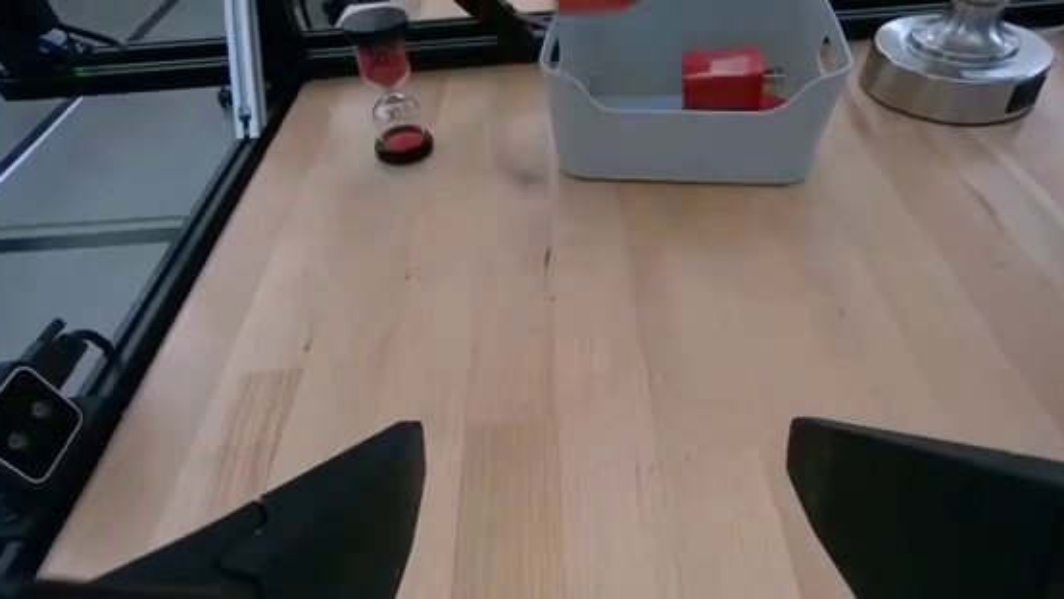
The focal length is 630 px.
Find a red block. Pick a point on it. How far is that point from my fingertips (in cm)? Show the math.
Where the fingertips would meet: pixel (616, 451), depth ≈ 10.9 cm
Red block: pixel (723, 73), depth ≈ 42.0 cm
Forward = object depth - fingertip depth = 42.0 - 10.9 = 31.1 cm
Right of the fingertips ≈ 10.2 cm
Down from the fingertips ≈ -20.1 cm
Total distance = √(forward² + right² + down²) = √(31.1² + 10.2² + (-20.1)²) = 38.4 cm
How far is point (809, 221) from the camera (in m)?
0.41
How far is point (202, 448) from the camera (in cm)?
31.6
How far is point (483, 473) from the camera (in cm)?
29.5
